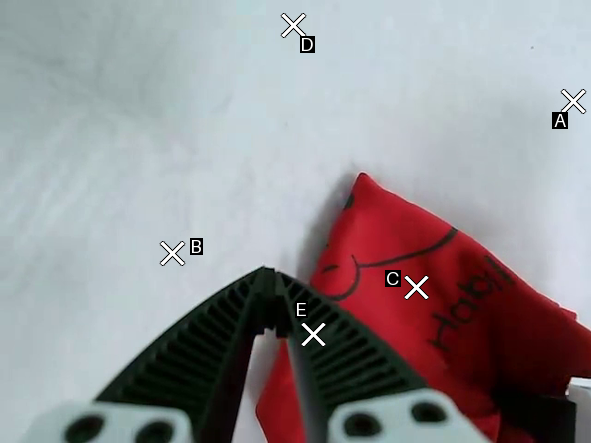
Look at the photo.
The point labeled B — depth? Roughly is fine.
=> Around 195 mm
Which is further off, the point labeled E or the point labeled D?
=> The point labeled D
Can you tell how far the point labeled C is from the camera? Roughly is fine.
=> Around 216 mm
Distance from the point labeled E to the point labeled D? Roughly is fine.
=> Around 156 mm
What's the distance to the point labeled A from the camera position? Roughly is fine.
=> Around 238 mm
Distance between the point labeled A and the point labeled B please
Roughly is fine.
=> Around 236 mm
